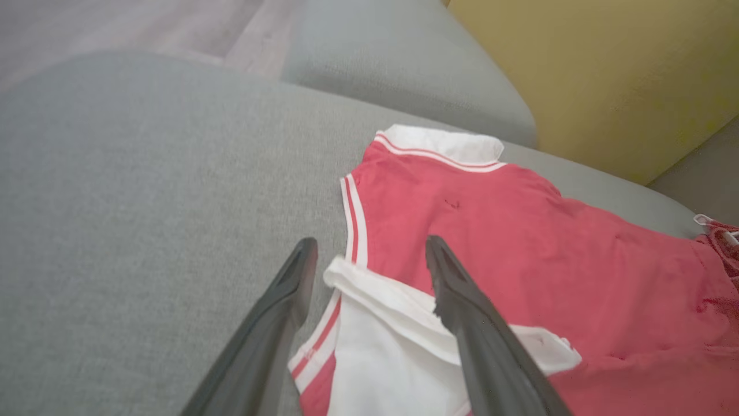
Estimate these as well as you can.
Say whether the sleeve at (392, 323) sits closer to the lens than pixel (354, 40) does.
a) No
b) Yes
b
